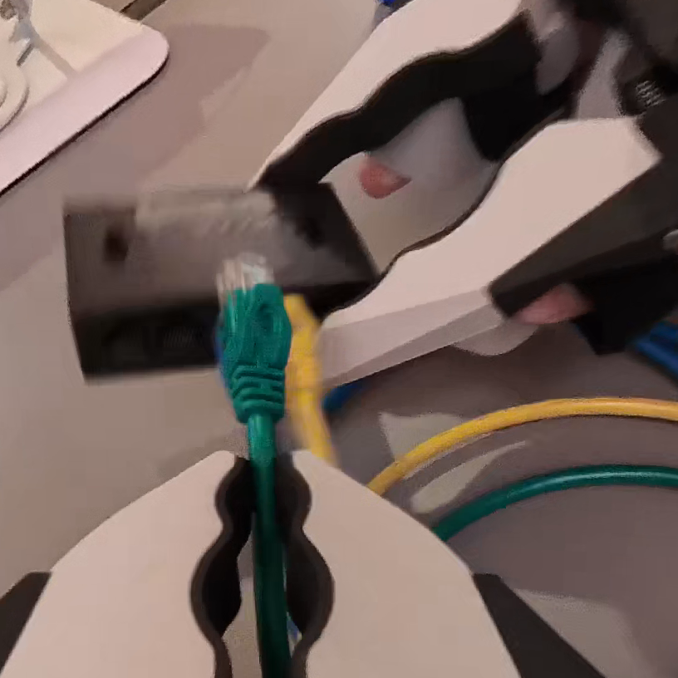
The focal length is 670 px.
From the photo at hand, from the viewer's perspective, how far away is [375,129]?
21.4cm

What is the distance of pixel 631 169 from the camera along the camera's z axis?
0.531 feet

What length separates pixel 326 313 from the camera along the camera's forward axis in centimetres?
19.7

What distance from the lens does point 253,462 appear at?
132 mm

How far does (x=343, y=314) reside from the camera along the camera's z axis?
0.187m

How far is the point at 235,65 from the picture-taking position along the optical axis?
16.59 inches

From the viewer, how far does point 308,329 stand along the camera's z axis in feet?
0.617

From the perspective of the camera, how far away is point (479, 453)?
24.1cm
